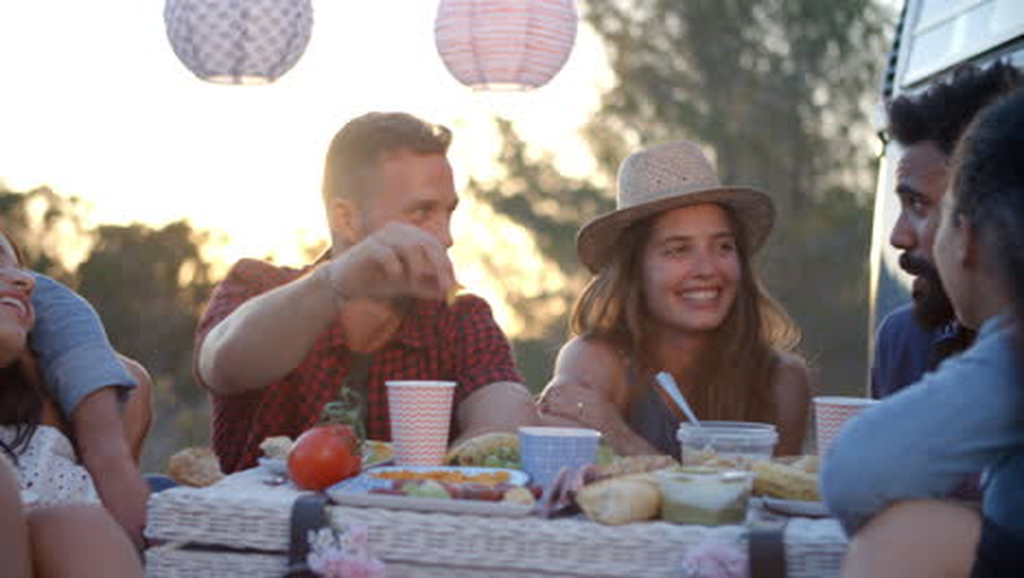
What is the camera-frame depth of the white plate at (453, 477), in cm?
196.8
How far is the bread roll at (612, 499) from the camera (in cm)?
192.9
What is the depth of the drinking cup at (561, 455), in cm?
223.4
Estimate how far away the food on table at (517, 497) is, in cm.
198.3
